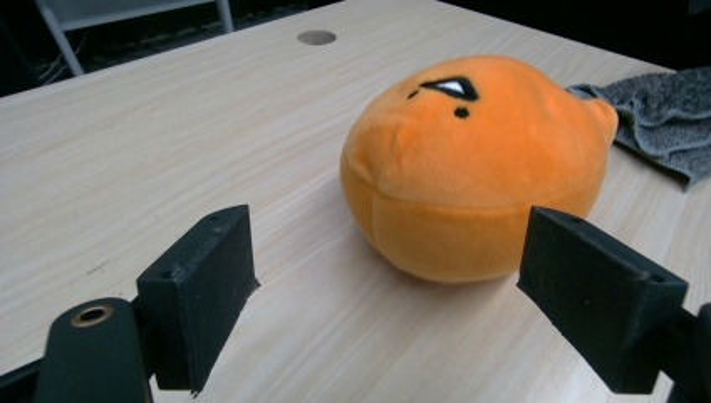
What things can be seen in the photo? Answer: A plush toy, a cloth, a table and gripper jaws
how far the spot at pixel [116, 202] from the plush seen at [470, 158]
A rough figure will do. Answer: around 24 centimeters
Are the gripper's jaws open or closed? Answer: Open
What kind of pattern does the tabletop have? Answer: The tabletop has a pale wood-grain pattern.
How far back from the lens is the spot at pixel [646, 148]? A rough figure will do. Answer: around 29 centimeters
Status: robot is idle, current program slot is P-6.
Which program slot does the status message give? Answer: The current program slot is P-6.
